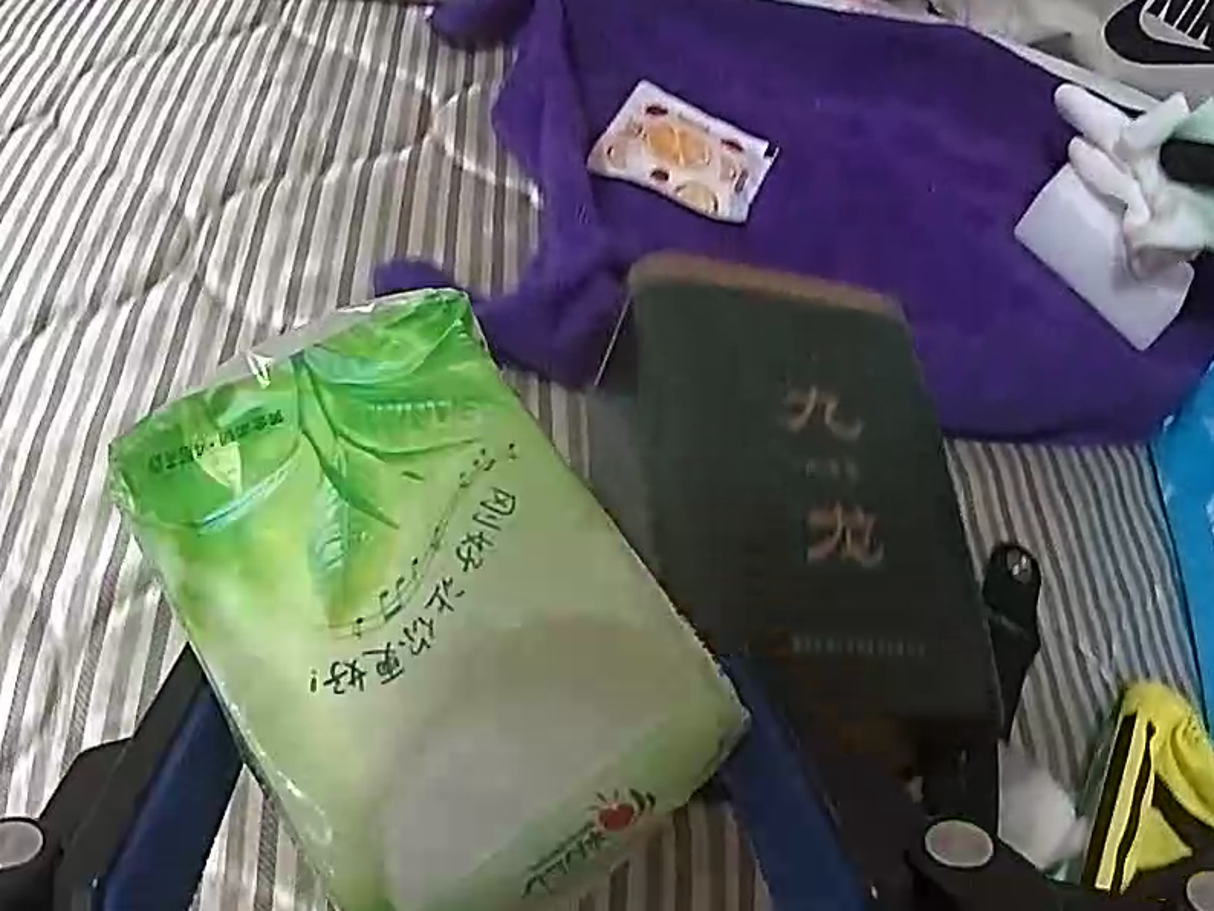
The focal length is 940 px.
Question: If someone denied that the white block seen at column 1093, row 257 is farther from the camera than the green soft tissue pack seen at column 405, row 583, would they be right or wrong?
Answer: Wrong.

Question: In the camera's image, would moving the yellow pouch seen at column 1159, row 780 straight to the right head it toward the green soft tissue pack seen at column 405, row 583?
Answer: No.

Question: To put the green soft tissue pack seen at column 405, row 583 on the opposite side of the white block seen at column 1093, row 257 in the camera's view, should it be moved right or left?
Answer: Right.

Question: Suppose someone pokes the yellow pouch seen at column 1159, row 780 so it slides left in the picture; does it go away from the centre or toward the centre of the frame?
Answer: Toward the centre.

Question: For an observer way out past the green soft tissue pack seen at column 405, row 583 and the yellow pouch seen at column 1159, row 780, facing the camera, which would be the background object, the green soft tissue pack seen at column 405, row 583 or the yellow pouch seen at column 1159, row 780?
Answer: The green soft tissue pack.

